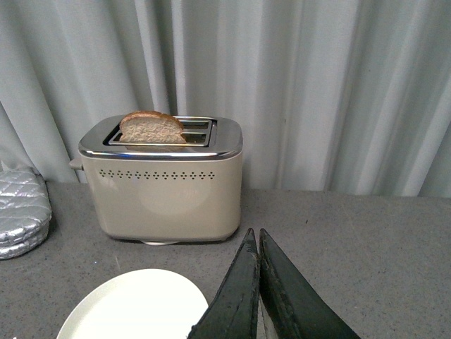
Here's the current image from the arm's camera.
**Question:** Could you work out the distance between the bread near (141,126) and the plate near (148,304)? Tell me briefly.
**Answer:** 24.9 centimetres or so.

